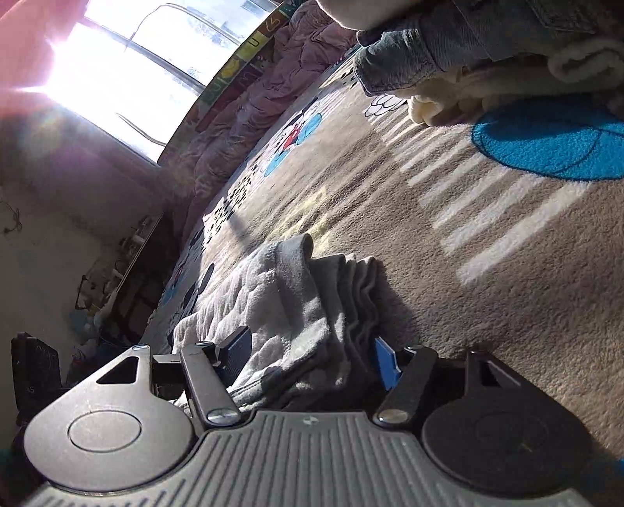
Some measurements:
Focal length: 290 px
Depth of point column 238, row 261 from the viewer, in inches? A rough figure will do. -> 16in.
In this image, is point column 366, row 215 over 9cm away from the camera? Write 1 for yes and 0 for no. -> 1
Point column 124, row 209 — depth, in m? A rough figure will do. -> 1.83m.
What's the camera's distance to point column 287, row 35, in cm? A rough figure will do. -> 108cm.
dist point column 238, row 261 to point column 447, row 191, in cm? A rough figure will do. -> 30cm.
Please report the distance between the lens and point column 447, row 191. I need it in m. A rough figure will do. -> 0.16m.
